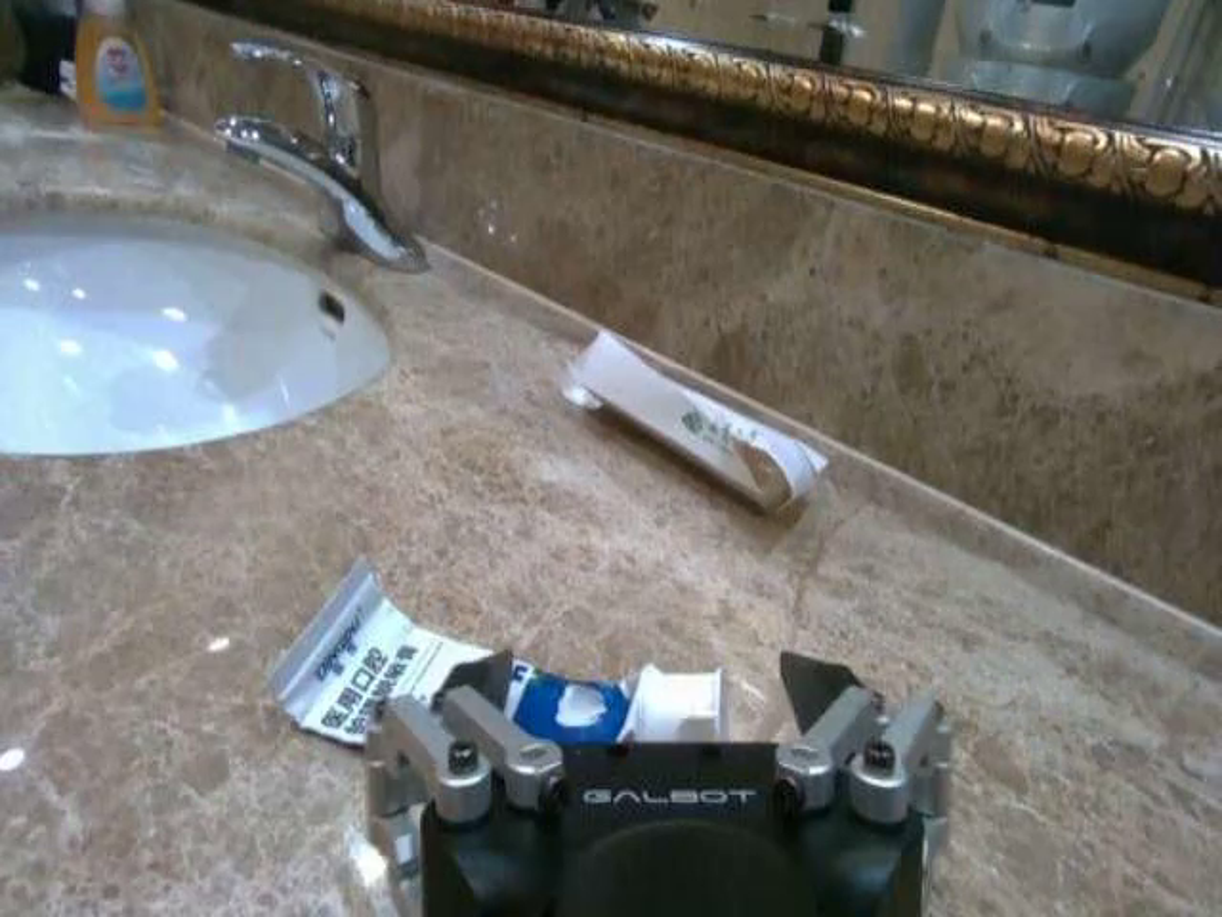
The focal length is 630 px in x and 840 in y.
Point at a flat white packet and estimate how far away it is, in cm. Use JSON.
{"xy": [695, 436], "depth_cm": 35.9}
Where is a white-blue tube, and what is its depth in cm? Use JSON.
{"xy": [392, 663], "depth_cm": 23.2}
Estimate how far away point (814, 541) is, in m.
0.346
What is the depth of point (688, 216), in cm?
48.1
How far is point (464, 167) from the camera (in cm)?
61.1
